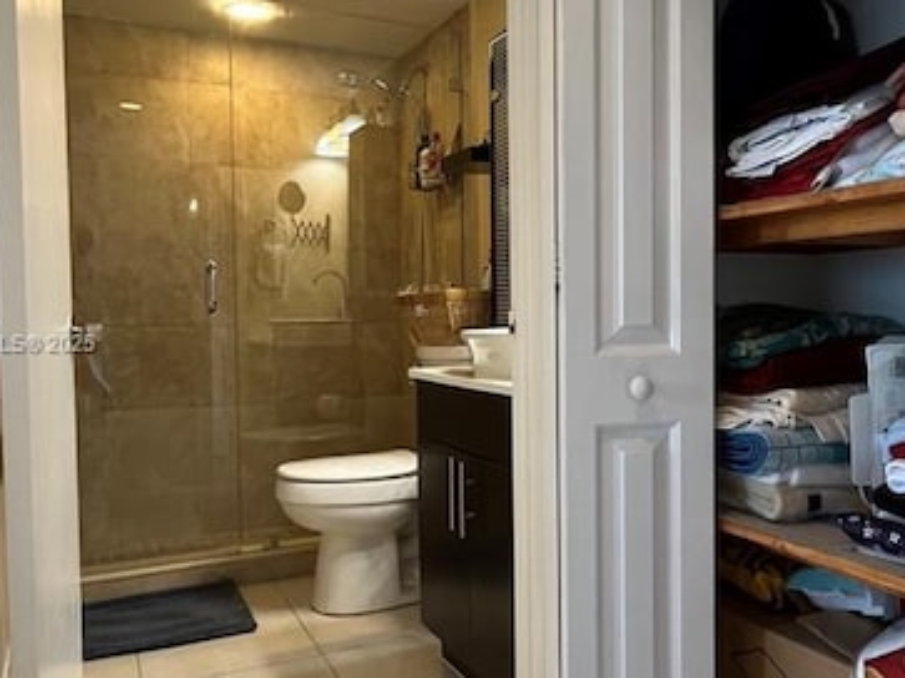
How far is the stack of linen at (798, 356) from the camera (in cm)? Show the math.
Edge pixels: (716, 332), (903, 332)
Actual span ≈ 36.3 cm
Span in the image = 903 - 716 = 187 px
Focal length ≈ 830 px
Distance from the camera = focal length * actual span / span in the image = 830 * 36.3 / 187 = 161.1 cm
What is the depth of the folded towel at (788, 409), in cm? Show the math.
Edge pixels: (716, 413), (848, 413)
Actual span ≈ 24.0 cm
Span in the image = 848 - 716 = 132 px
Distance from the camera = focal length * actual span / span in the image = 830 * 24.0 / 132 = 150.9 cm
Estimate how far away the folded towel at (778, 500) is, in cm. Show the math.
Edge pixels: (718, 499), (855, 503)
Actual span ≈ 24.7 cm
Span in the image = sqrt((855 - 718)^2 + (503 - 499)^2) = 137 px
Distance from the camera = focal length * actual span / span in the image = 830 * 24.7 / 137 = 149.6 cm
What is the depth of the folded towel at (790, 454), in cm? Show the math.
Edge pixels: (716, 453), (849, 451)
Actual span ≈ 24.0 cm
Span in the image = sqrt((849 - 716)^2 + (453 - 451)^2) = 133 px
Distance from the camera = focal length * actual span / span in the image = 830 * 24.0 / 133 = 149.8 cm
